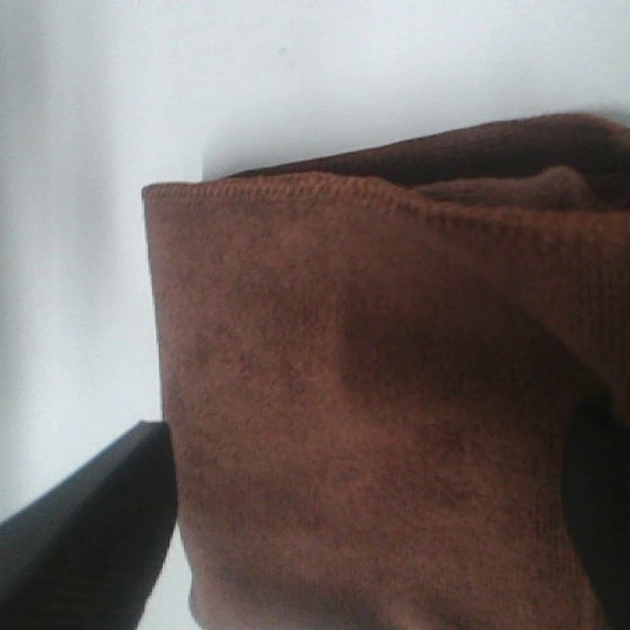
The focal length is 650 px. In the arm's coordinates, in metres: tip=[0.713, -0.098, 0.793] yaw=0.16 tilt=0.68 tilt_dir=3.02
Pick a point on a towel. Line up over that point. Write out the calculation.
Towel: pixel (403, 393)
Where the gripper would land: (425, 427)
Error right in the image ~ -0.006 m
Error up in the image ~ 0.007 m
Image right, in the arm's axes = (cos(yaw), sin(yaw)) = (cos(0.16), sin(0.16)) = (0.987, 0.159)
Image up, in the arm's axes = (-sin(yaw), cos(yaw)) = (-0.159, 0.987)
Move = error right * image right + error up * image up = -0.006 * (0.987, 0.159) + 0.007 * (-0.159, 0.987) = (-0.007, 0.006) m
New position = tip + move = (0.713, -0.098) + (-0.007, 0.006) = (0.706, -0.092) m
Distance to move = sqrt((-0.007)**2 + 0.006**2) = 0.009 m
Lined up before moving (within 0.02 m)? 0.009 < 0.02, so yes
